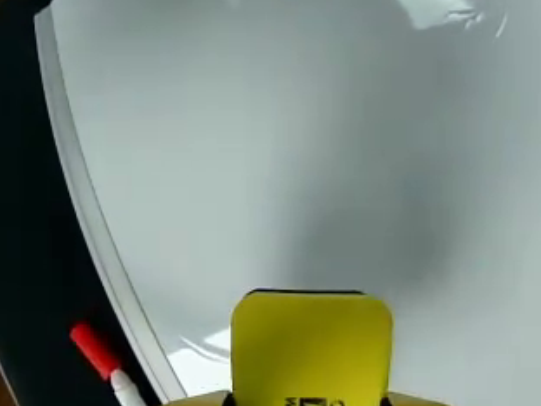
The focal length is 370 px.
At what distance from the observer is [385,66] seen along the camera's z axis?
21.2 centimetres

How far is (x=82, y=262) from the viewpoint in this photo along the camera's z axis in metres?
0.21

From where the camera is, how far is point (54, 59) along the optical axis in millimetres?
231

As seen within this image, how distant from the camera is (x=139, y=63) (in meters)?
0.22

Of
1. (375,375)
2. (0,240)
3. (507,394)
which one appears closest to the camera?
(375,375)

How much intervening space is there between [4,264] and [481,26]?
385mm

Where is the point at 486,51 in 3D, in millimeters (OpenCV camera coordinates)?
(148, -112, 210)

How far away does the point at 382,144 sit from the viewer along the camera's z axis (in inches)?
8.04

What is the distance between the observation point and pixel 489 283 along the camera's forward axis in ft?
0.61

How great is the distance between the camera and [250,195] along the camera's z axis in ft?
0.67

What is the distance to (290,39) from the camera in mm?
218

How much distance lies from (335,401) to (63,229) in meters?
0.20

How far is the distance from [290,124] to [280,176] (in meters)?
0.03

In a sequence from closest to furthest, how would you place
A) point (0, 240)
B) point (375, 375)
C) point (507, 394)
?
1. point (375, 375)
2. point (507, 394)
3. point (0, 240)

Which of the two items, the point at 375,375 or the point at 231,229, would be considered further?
the point at 231,229

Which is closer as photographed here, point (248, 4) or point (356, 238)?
point (356, 238)

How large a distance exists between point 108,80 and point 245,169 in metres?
0.12

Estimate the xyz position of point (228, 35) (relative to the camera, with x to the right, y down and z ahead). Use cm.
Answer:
(-3.0, -11.0, 22.2)

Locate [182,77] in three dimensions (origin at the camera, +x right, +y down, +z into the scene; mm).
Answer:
(-56, -80, 219)

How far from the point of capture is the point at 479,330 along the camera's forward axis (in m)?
0.18

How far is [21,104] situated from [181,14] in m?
0.14

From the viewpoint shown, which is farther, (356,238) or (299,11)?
(299,11)

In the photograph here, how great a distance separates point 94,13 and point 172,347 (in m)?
0.25
